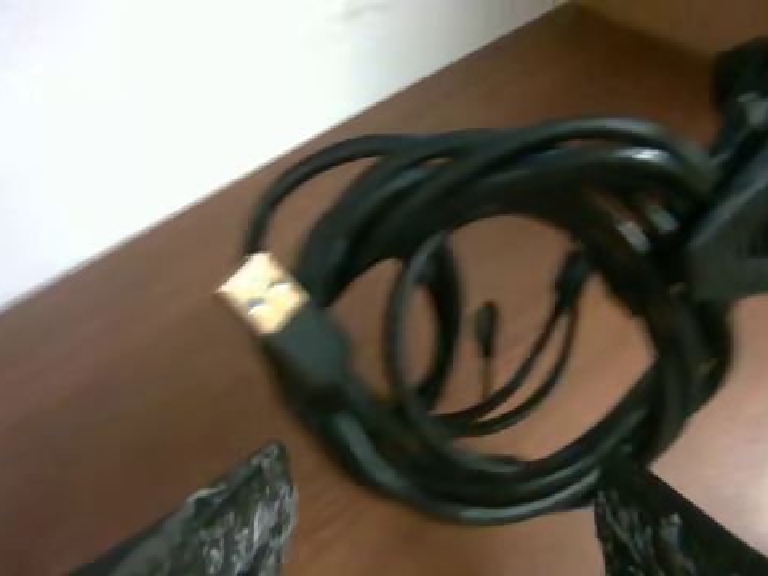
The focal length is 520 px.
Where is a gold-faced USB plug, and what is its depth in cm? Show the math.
Location: (269, 292)
Edge pixels: (236, 272), (337, 384)
Apparent span = sqrt((337 - 236)^2 + (384 - 272)^2) = 151 px
Real span ≈ 3.0 cm
Depth = focal length * real span / apparent span = 520 * 3.0 / 151 = 10.3 cm
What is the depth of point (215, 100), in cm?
57.8
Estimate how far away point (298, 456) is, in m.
0.448
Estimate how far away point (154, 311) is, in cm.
54.2
